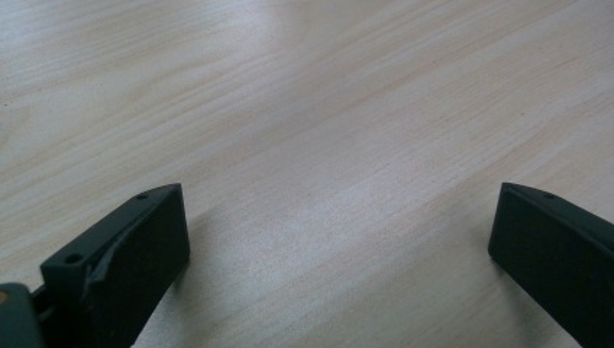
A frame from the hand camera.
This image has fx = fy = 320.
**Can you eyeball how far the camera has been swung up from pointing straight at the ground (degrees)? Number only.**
26

